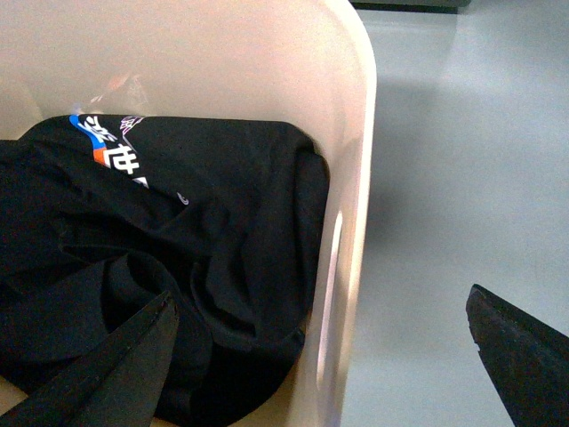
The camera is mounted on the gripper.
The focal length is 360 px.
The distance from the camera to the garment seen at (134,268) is 27.1 centimeters.
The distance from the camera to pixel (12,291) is 30.3 centimeters.
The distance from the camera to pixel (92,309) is 25.4 centimeters.
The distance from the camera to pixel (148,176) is 32.4 centimeters.
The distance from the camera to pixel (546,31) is 35.9 centimeters.
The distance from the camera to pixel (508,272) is 34.0 centimeters.
